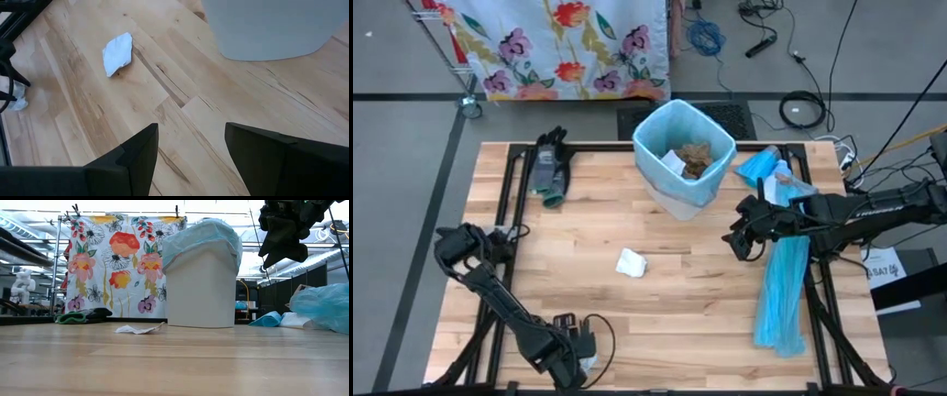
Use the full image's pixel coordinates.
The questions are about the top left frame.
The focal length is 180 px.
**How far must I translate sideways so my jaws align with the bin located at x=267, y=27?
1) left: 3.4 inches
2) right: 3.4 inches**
2

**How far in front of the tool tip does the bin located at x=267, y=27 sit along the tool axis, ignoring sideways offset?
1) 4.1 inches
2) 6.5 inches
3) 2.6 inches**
1

